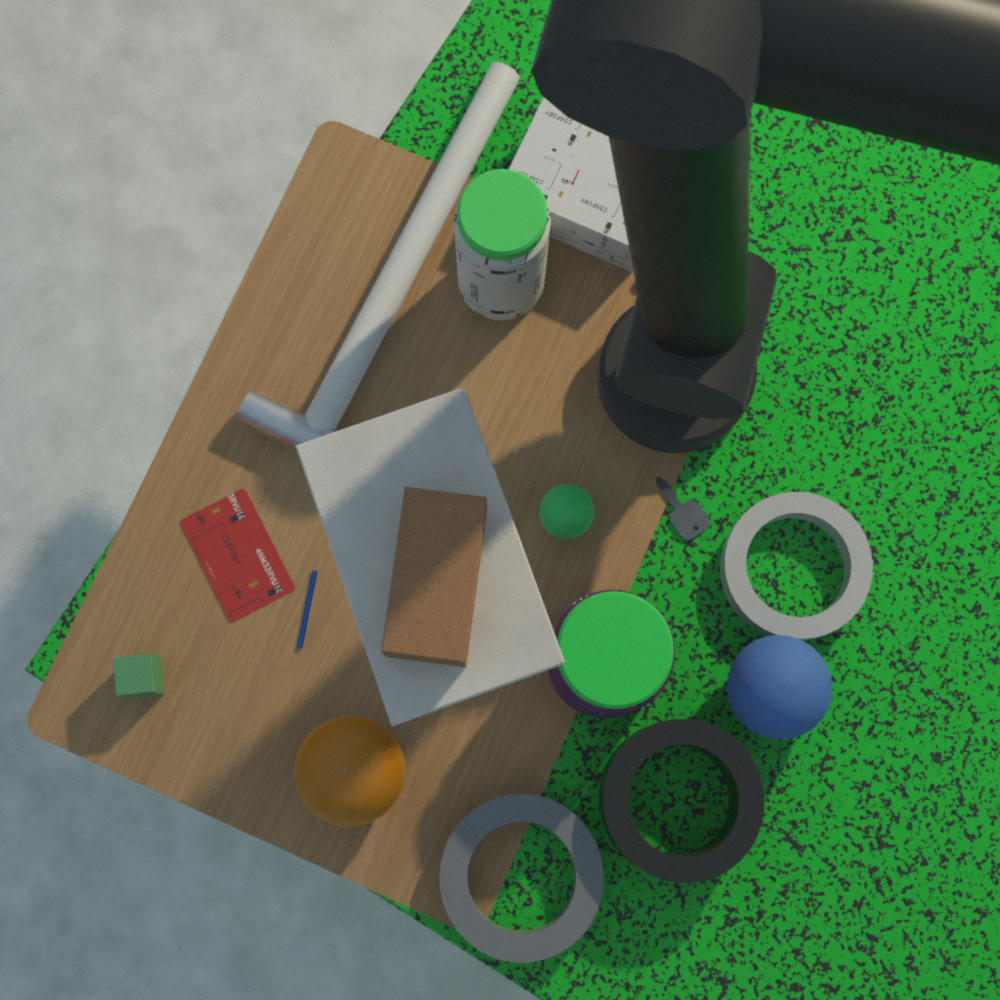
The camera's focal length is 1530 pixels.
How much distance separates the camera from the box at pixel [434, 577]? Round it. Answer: Approx. 0.82 metres.
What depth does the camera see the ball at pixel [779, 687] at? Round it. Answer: Approx. 1.04 metres.
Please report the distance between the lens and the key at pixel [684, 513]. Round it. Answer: Approx. 1.13 metres.
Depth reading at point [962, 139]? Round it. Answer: Approx. 0.63 metres.
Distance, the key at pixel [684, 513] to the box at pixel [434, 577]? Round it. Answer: Approx. 0.36 metres.
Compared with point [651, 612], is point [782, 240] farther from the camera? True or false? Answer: True.
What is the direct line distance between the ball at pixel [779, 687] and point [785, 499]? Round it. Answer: Approx. 0.15 metres.
